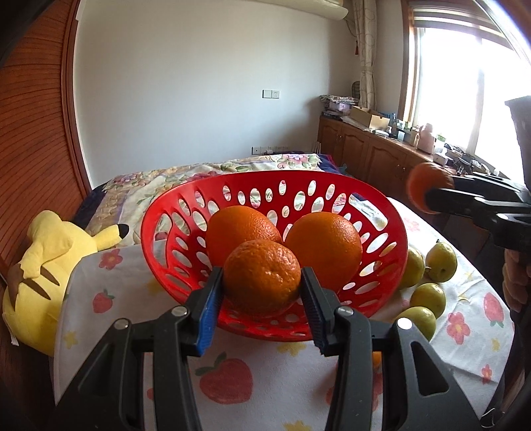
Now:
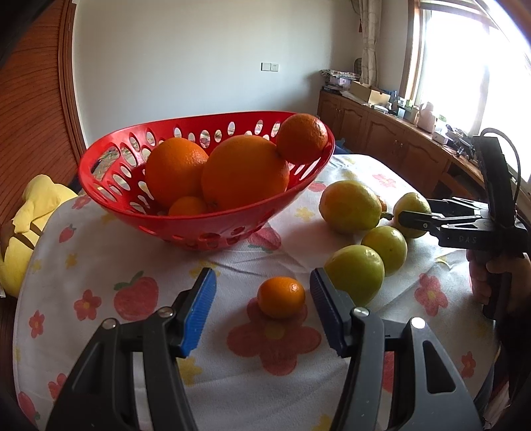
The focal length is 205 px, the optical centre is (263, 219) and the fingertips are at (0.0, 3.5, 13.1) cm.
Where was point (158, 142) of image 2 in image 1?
[207, 202]
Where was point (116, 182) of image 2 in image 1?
[178, 260]
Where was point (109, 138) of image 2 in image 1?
[158, 203]
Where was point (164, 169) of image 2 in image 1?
[230, 242]
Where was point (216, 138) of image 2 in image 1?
[267, 197]
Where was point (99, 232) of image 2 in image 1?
[147, 306]
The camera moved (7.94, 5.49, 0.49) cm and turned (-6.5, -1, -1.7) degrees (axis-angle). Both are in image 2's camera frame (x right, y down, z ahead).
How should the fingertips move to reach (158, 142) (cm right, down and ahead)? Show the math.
Match in image 1: (207, 202)
Lens distortion: too large to triangulate
Depth ≈ 23.6 cm
Right of the camera ≈ -14.3 cm
Down from the camera ≈ -10.6 cm
From the fingertips = (right, down, depth) − fingertips = (-14.3, -10.6, 23.6) − (0.0, 3.5, 13.1) = (-14.3, -14.1, 10.5) cm
If I closed now, would that point be between the fingertips? no
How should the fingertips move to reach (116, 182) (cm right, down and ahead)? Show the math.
Match in image 1: (178, 260)
Lens distortion: too large to triangulate
Depth ≈ 17.1 cm
Right of the camera ≈ -15.4 cm
Down from the camera ≈ -3.9 cm
From the fingertips = (right, down, depth) − fingertips = (-15.4, -3.9, 17.1) − (0.0, 3.5, 13.1) = (-15.4, -7.4, 4.0) cm
If I closed now, would that point be between the fingertips? no
